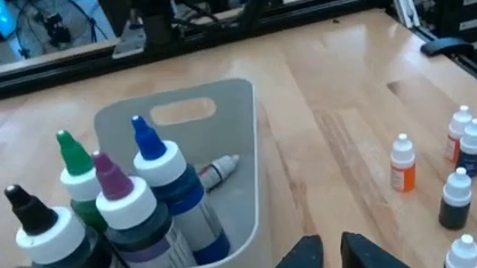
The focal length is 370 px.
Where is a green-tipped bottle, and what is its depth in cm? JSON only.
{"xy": [79, 179], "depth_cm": 20.2}
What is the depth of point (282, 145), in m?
0.367
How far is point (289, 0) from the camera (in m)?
0.660
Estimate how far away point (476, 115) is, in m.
0.355
